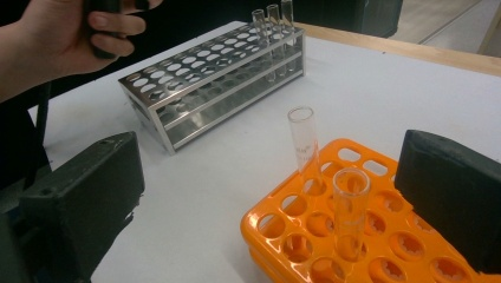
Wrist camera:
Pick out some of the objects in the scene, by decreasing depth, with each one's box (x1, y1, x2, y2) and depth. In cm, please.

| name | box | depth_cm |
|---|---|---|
| clear glass test tube | [281, 0, 297, 72] | 35.6 |
| clear glass test tube | [267, 4, 287, 77] | 34.9 |
| clear glass test tube | [252, 9, 275, 83] | 34.4 |
| metal test tube rack | [118, 24, 305, 154] | 30.9 |
| orange test tube rack | [241, 139, 501, 283] | 16.5 |
| clear glass test tube | [288, 106, 325, 196] | 14.4 |
| clear glass test tube | [333, 167, 370, 262] | 13.9 |

